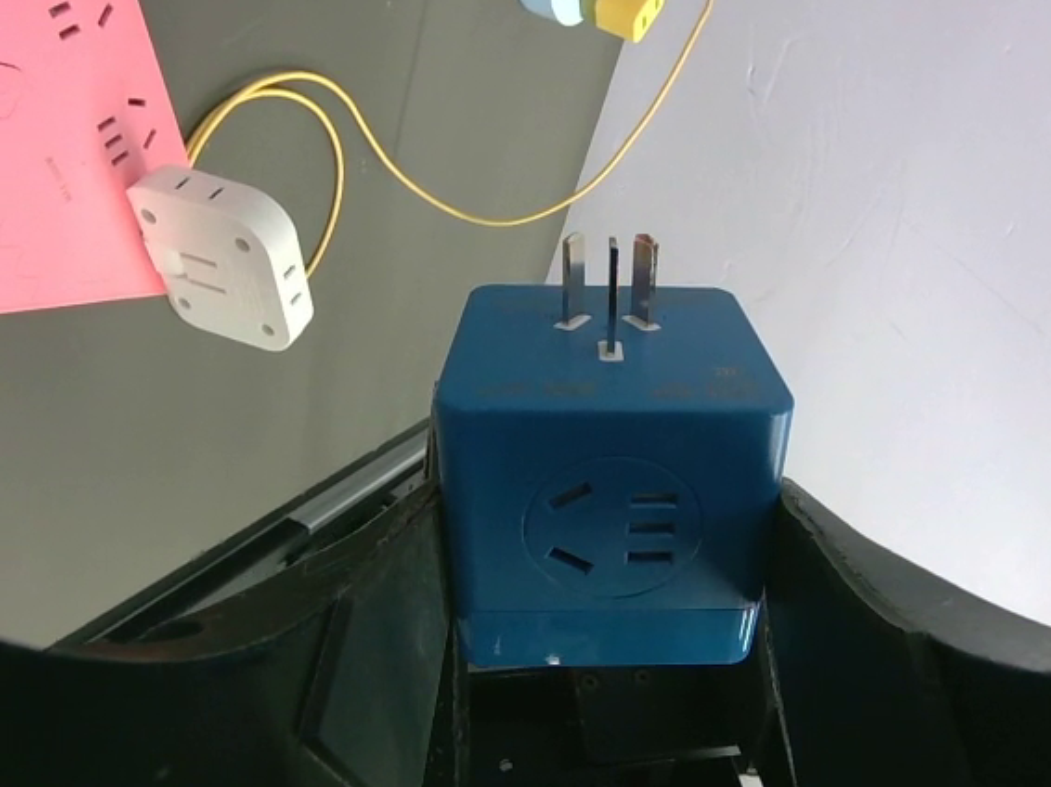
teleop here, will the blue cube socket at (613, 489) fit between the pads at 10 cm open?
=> Yes.
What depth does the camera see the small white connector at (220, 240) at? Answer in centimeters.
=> About 24.5 cm.
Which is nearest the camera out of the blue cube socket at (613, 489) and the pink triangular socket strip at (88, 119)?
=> The blue cube socket.
